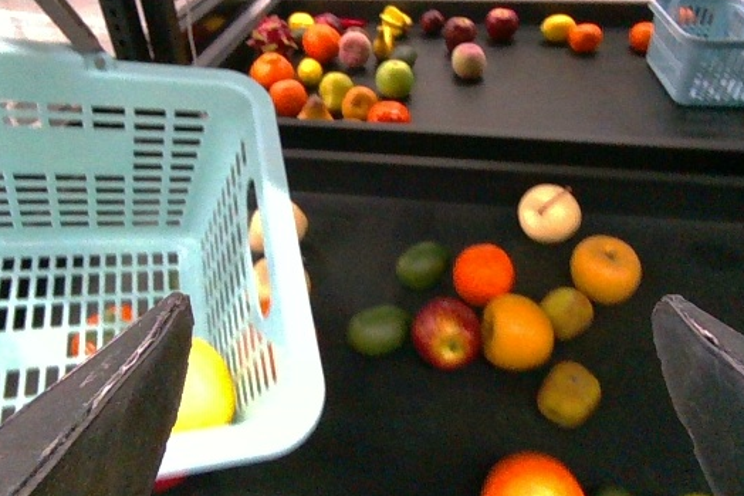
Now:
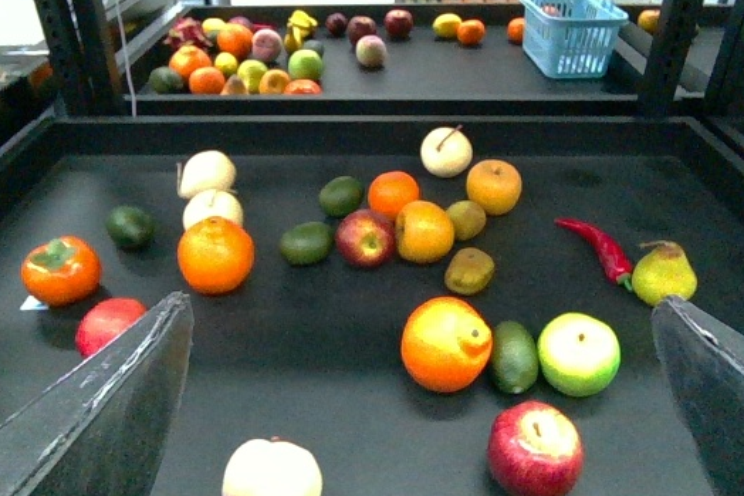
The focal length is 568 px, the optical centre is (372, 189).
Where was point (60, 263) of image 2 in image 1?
hidden
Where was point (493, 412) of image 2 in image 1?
out of view
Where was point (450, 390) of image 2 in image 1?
out of view
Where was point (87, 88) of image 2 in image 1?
hidden
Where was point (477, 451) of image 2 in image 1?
out of view
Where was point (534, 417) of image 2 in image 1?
out of view
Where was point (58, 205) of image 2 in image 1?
hidden
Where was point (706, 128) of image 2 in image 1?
out of view
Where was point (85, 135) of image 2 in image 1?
hidden
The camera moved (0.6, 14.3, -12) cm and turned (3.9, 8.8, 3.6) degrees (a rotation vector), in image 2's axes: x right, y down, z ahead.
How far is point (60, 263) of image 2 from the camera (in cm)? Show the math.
Same point in image 1: hidden, so can't triangulate
Depth by eye: about 67.8 cm
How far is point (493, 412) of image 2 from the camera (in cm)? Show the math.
Same point in image 1: out of view, so can't triangulate
Depth by eye: about 57.0 cm
